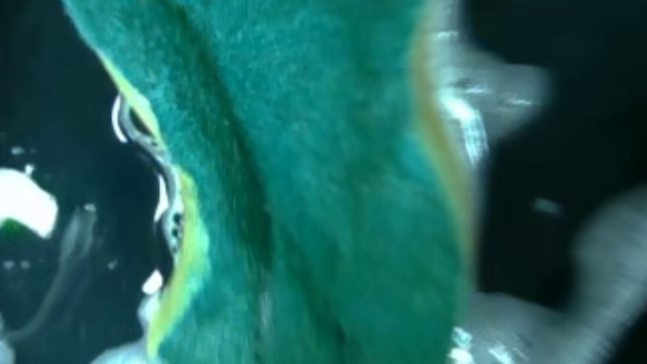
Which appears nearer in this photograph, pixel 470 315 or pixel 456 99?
pixel 456 99

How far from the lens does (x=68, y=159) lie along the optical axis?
0.14 m

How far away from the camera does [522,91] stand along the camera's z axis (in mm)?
140

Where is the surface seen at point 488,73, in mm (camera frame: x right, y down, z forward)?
(35, -23, 138)

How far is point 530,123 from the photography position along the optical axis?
143mm

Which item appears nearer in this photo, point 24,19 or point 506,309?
point 24,19

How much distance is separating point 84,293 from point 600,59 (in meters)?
0.13

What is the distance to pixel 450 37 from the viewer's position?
13.4 cm

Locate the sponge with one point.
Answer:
(294, 137)

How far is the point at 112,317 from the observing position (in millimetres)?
162

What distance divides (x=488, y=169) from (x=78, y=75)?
0.09 metres

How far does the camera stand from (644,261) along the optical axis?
15.7cm

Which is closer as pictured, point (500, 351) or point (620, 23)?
point (620, 23)

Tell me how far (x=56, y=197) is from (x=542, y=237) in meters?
0.11

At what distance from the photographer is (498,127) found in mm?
143

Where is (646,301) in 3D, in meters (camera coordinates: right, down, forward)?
(0.084, 0.031, 0.160)

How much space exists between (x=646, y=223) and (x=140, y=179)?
0.12 metres

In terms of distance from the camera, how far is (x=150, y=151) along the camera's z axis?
0.471ft
